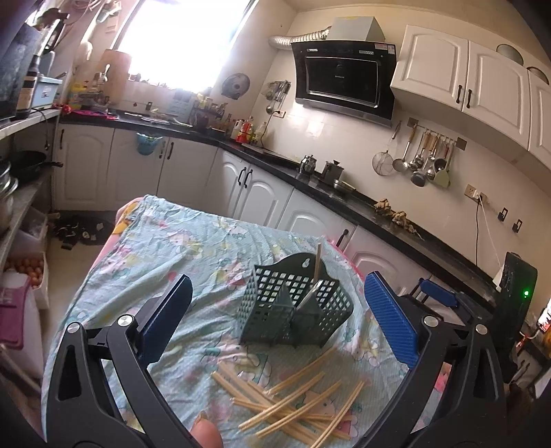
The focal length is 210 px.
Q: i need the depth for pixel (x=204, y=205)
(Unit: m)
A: In camera coordinates, pixel (x=204, y=205) has a depth of 1.70 meters.
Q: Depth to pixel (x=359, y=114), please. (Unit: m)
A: The range from the camera to pixel (x=359, y=114) is 1.30 meters.
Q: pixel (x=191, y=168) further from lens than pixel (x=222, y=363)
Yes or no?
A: Yes.
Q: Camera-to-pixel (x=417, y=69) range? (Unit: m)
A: The picture puts pixel (x=417, y=69) at a depth of 0.78 meters.
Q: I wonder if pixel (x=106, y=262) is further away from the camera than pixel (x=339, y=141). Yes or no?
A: No.
